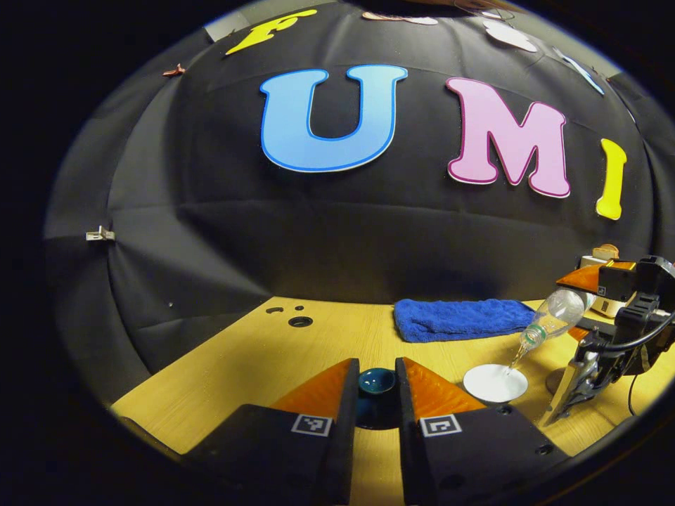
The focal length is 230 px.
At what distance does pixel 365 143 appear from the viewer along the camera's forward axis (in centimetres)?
38.4

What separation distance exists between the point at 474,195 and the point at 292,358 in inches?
19.09

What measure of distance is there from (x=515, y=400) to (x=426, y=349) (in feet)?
0.642

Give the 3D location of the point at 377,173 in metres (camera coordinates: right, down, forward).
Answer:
(0.073, -0.177, 0.414)

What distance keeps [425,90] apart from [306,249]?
48.6 centimetres

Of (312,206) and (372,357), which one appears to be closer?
(372,357)

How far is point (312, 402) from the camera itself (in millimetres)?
85

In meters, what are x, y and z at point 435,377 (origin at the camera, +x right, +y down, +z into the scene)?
(0.052, 0.080, 0.101)

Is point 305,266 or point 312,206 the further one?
point 305,266

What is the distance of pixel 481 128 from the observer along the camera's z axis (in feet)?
1.088

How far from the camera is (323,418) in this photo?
0.218 ft

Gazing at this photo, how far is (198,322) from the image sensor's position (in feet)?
1.907

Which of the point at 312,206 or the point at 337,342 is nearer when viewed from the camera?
the point at 337,342

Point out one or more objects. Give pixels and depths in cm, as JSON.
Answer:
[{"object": "blue towel", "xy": [460, 318], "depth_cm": 40.1}, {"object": "worktop", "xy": [238, 358], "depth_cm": 31.1}, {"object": "dark teacup lid", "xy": [375, 383], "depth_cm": 11.3}]

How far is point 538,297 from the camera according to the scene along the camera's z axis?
43.7cm

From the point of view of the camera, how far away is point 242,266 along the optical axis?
0.579 meters

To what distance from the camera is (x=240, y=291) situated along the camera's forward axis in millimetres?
606

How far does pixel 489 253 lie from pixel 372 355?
0.357 metres
